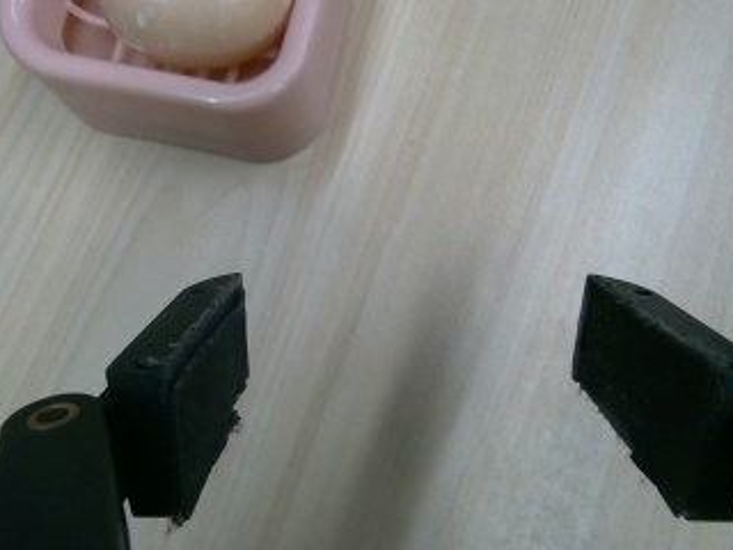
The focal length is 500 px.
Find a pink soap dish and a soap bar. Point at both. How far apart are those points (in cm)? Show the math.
Pink soap dish: pixel (246, 111), depth ~ 12.8 cm
Soap bar: pixel (191, 33), depth ~ 12.3 cm
Offset in the image plane ~ 2.2 cm
Depth offset = 12.8 - 12.3 = 0.5 cm
Total distance = sqrt(offset in the image plane**2 + depth offset**2) = sqrt(2.2**2 + 0.5**2) = 2.3 cm
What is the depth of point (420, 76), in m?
0.161
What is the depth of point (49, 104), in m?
0.160
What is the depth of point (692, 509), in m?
0.072
